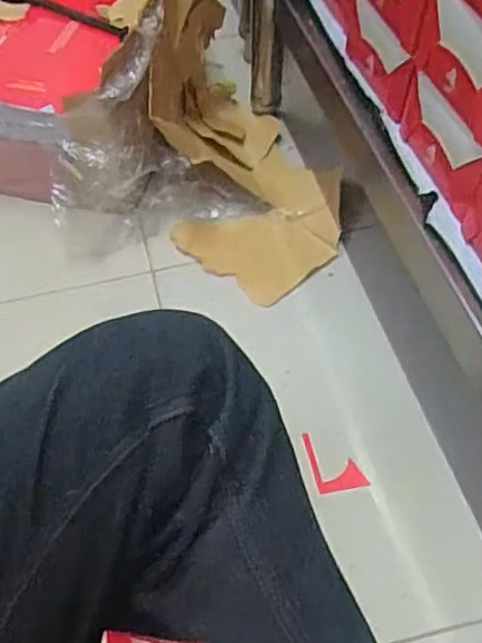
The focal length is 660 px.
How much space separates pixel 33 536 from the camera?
1.307 ft

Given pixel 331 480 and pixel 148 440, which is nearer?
pixel 148 440

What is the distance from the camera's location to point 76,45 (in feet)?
2.381

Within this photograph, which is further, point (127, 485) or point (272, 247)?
point (272, 247)

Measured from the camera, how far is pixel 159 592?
0.393 m

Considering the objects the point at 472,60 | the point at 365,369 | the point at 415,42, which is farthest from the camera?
the point at 365,369

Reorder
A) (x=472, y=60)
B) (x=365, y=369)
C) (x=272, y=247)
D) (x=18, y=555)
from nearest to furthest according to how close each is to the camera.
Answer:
(x=18, y=555)
(x=472, y=60)
(x=365, y=369)
(x=272, y=247)

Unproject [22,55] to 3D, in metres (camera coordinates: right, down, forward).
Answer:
(-0.247, -0.301, 0.746)

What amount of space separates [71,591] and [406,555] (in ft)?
0.883

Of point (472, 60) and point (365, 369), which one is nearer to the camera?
point (472, 60)

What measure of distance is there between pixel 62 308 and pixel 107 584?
34.7cm

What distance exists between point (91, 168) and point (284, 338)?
0.843 feet

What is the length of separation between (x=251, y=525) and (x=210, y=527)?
0.025 meters

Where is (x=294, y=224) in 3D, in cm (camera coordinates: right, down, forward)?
(5.6, -10.3, 72.1)

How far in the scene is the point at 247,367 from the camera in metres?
0.425

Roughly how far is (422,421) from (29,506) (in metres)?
0.334

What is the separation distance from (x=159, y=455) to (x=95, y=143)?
0.373 metres

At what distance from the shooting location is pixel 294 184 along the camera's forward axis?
0.755 m

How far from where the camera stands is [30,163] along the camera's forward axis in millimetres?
687

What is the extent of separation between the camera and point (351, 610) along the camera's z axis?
0.402m

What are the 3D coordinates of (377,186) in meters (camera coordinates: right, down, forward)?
(0.144, -0.142, 0.721)

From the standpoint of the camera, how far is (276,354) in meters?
0.631

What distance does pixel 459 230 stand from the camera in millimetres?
495
